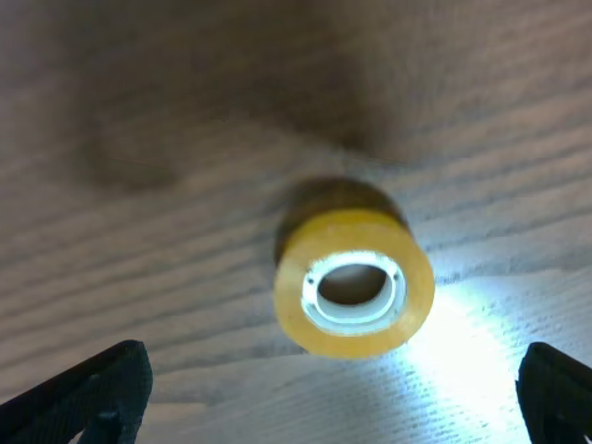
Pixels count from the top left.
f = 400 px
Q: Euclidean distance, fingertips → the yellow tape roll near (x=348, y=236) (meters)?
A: about 0.050m
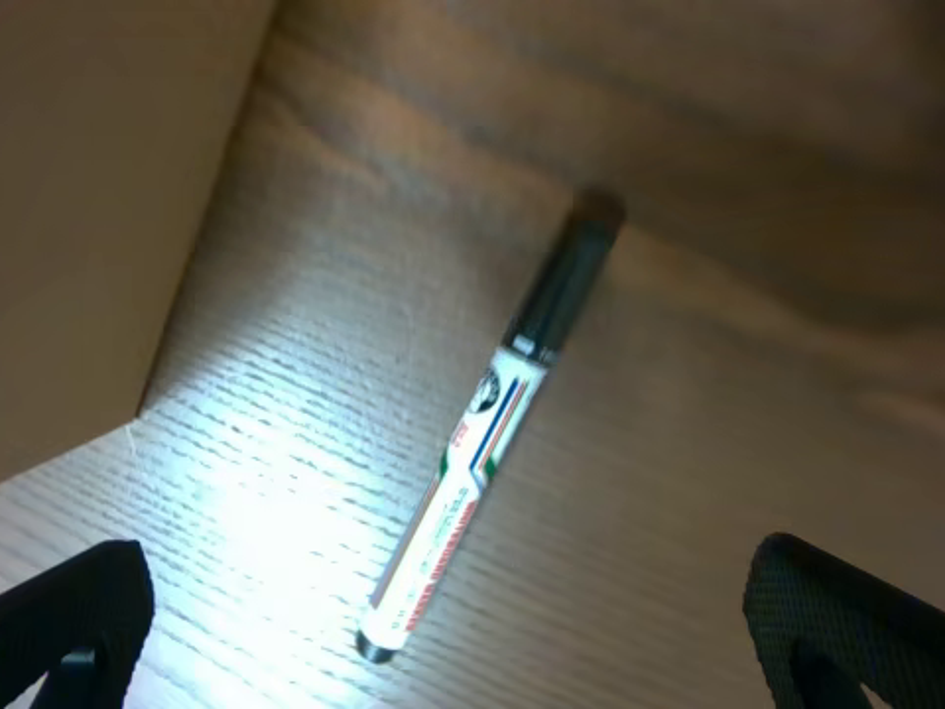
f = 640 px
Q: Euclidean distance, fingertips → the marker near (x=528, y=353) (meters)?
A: about 0.081m
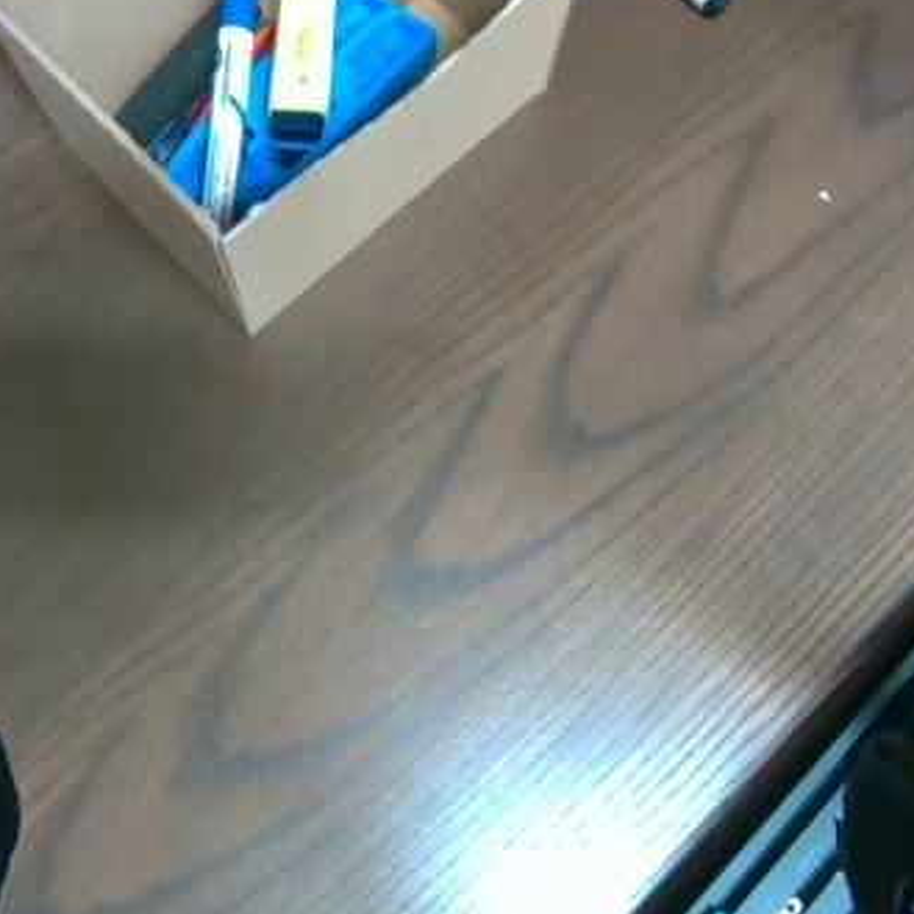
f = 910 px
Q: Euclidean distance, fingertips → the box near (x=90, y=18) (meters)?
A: about 0.383m
